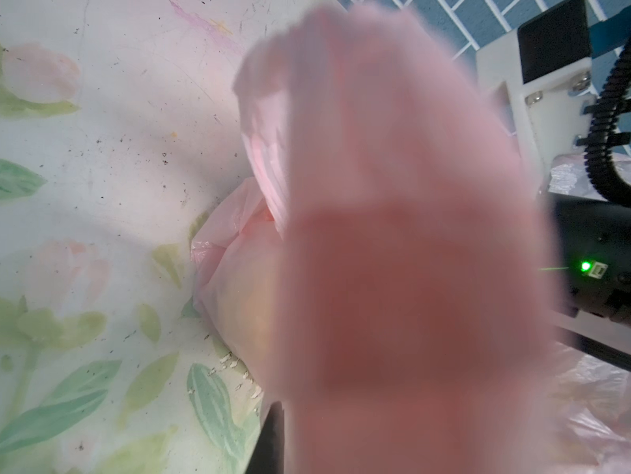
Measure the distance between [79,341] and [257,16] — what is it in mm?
363

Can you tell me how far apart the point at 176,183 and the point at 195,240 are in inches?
1.78

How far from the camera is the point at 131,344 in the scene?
5.97 inches

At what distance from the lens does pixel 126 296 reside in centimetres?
15.9

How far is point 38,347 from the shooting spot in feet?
0.42

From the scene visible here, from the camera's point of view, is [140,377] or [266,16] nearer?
[140,377]

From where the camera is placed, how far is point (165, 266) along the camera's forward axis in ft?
0.58

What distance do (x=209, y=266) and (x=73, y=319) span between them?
0.277ft

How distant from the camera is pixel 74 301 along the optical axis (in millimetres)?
143

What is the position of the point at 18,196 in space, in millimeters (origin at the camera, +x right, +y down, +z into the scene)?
(-176, -23, 145)

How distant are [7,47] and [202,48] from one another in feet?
0.47

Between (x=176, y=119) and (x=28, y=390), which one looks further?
(x=176, y=119)

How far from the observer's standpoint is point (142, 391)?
14.7 centimetres

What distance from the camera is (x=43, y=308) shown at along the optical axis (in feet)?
0.44

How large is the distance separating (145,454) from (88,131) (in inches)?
7.93

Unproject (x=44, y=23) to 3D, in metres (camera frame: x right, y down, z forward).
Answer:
(-0.195, -0.144, 0.188)

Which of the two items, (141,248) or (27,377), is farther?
(141,248)

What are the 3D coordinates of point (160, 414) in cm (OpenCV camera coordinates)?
(-9.5, 10.2, 14.8)

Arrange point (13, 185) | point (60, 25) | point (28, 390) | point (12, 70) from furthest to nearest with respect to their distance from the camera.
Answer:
point (60, 25)
point (12, 70)
point (13, 185)
point (28, 390)

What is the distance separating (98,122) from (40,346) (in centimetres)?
14.4

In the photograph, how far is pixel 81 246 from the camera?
0.15 metres

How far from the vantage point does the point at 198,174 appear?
8.54 inches

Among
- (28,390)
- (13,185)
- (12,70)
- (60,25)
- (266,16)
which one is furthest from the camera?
(266,16)
